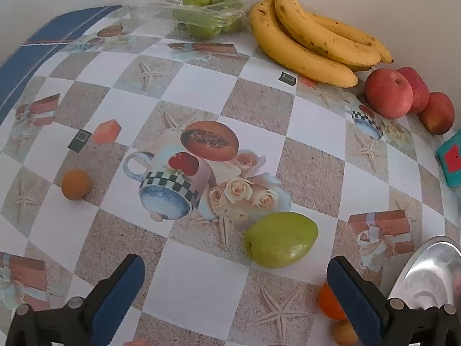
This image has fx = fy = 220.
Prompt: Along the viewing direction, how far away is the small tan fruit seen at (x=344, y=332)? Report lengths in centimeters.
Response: 13 centimeters

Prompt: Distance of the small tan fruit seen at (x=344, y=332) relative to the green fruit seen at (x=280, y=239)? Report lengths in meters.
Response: 0.10 meters

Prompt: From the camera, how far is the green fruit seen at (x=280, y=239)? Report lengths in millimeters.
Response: 138 millimeters

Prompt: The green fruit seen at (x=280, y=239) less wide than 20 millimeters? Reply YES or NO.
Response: NO

